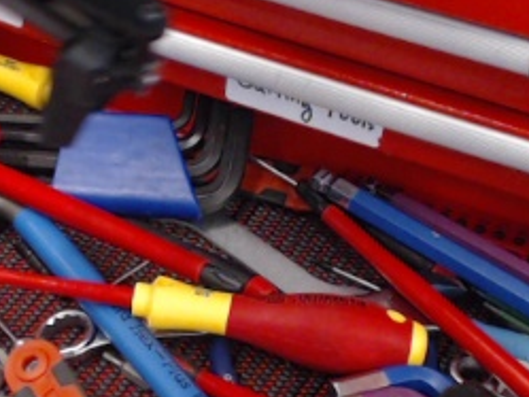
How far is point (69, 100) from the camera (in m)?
0.387
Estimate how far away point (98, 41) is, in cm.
37.3
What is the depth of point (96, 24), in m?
0.372
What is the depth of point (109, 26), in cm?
37.2
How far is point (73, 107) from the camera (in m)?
0.388
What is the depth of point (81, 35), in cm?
37.8
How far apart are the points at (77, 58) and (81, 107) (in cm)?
1.9
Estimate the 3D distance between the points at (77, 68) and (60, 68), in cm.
0.7
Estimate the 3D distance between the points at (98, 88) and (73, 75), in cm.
0.8
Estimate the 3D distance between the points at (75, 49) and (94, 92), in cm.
1.5
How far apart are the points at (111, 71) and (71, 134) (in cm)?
3.0
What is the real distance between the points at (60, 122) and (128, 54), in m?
0.035
